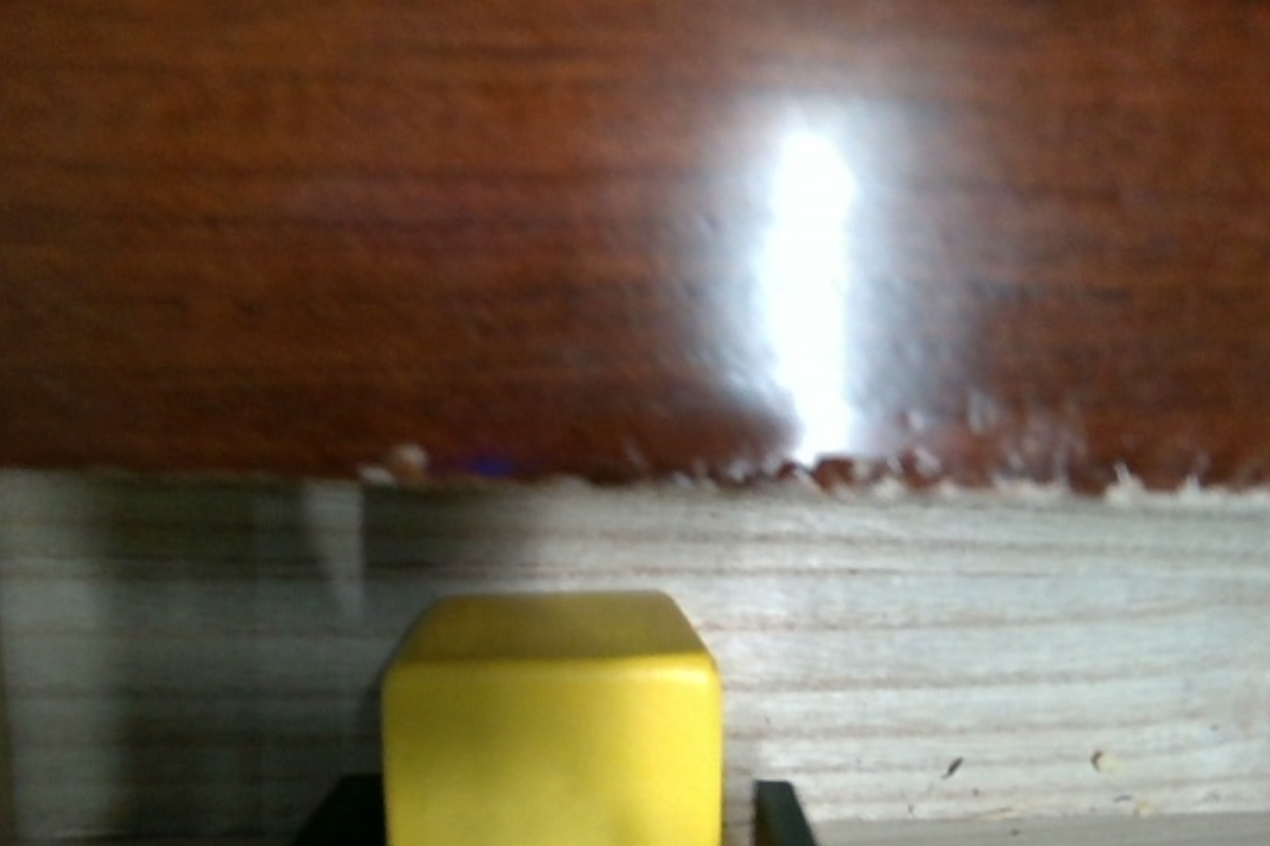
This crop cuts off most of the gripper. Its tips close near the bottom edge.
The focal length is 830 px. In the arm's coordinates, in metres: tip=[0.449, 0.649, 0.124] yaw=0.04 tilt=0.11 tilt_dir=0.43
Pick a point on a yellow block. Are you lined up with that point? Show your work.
Yellow block: pixel (553, 724)
Where the gripper would land: (574, 816)
Offset right in the image ≈ -0.004 m
Offset up in the image ≈ 0.031 m
Image right, in the arm's axes = (cos(yaw), sin(yaw)) = (cos(0.04), sin(0.04)) = (0.999, 0.040)
Image up, in the arm's axes = (-sin(yaw), cos(yaw)) = (-0.040, 0.999)
Move = offset right × image right + offset up × image up = -0.004 × (0.999, 0.040) + 0.031 × (-0.040, 0.999) = (-0.005, 0.031) m
Goal = tip + move = (0.449, 0.649) + (-0.005, 0.031) = (0.444, 0.680) m
Distance to move = √((-0.005)² + 0.031²) = 0.031 m
Lined up (within 0.02 m)? 0.031 ≥ 0.02, so no
